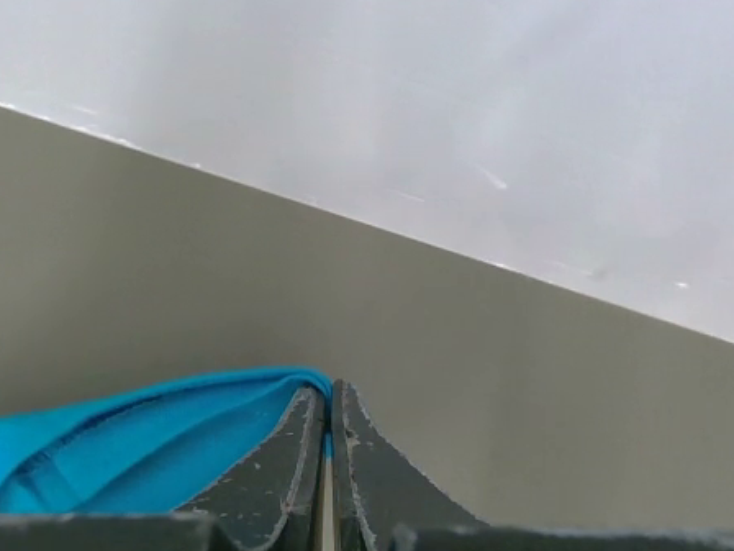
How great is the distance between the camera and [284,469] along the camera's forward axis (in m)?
0.092

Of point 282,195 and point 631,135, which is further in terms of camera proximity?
point 282,195

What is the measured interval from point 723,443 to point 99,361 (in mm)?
269

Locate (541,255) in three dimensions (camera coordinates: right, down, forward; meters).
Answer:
(0.073, -0.008, 0.273)

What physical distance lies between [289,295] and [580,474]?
0.144 meters

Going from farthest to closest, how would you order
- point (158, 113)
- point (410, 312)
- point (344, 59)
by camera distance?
point (410, 312), point (158, 113), point (344, 59)

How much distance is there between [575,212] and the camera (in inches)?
9.78

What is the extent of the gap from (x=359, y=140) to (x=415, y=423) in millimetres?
115

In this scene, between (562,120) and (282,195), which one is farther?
(282,195)

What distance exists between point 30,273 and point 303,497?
209 millimetres

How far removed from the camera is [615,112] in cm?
21.1

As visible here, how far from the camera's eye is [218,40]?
0.219 meters

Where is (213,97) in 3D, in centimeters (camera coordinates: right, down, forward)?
(-5.7, -6.5, 23.8)

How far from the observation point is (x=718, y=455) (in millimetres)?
283

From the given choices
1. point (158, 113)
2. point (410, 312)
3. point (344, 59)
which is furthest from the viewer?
point (410, 312)

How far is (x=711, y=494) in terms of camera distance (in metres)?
0.278

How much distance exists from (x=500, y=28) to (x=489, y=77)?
17 mm

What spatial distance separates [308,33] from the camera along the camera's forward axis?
8.27 inches

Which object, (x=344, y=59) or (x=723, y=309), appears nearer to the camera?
(x=344, y=59)

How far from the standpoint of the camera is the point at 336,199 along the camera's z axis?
0.274 meters

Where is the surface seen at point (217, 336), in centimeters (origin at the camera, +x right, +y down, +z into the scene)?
(-6.0, 2.5, 25.5)

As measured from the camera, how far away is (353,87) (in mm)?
223

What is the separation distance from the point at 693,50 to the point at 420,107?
0.083m
